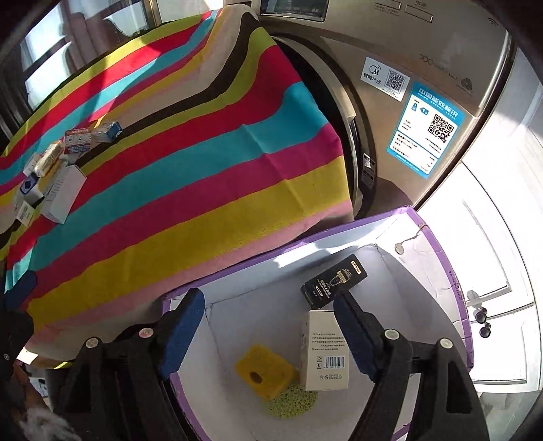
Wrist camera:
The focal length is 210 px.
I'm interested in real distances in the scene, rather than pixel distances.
Kindly provide the distance between the point at <318, 214> and the point at <335, 208>.
=> About 22 mm.
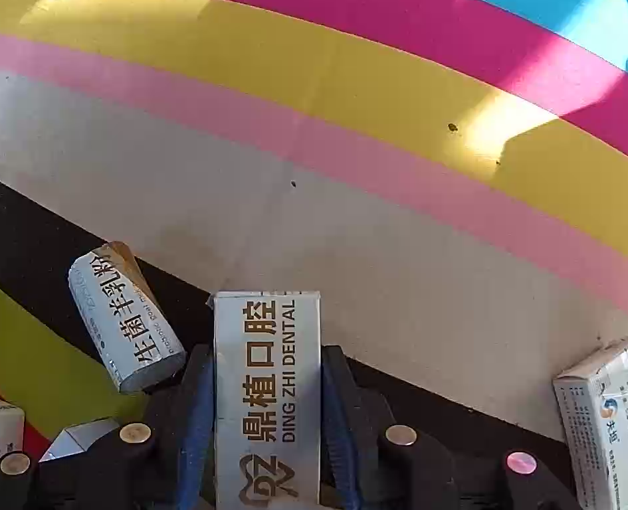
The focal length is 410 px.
Kindly provide the distance between the point at <210, 235> and the point at <523, 424>.
=> About 142 mm.
